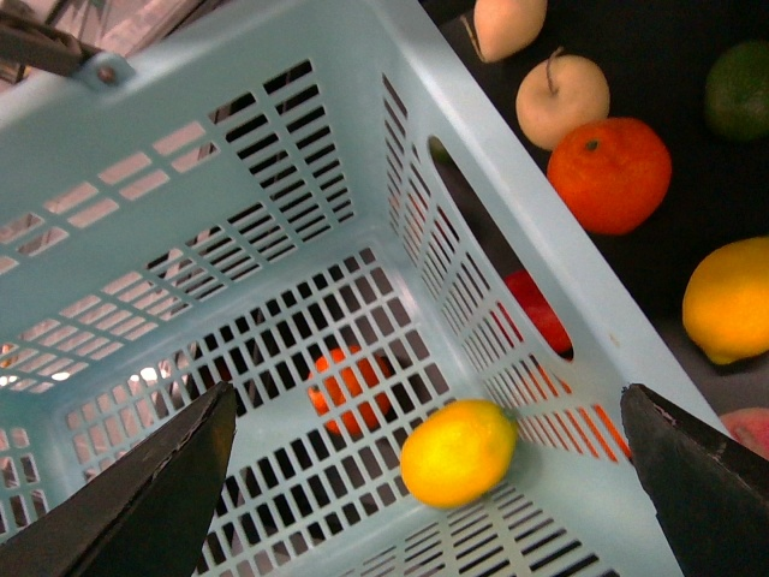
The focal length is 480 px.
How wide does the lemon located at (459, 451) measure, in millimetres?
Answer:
around 77 mm
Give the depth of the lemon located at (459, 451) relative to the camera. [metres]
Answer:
around 0.281 m
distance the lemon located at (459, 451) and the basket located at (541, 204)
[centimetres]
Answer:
around 17.4 cm
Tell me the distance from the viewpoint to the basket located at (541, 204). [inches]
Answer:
around 6.2 in
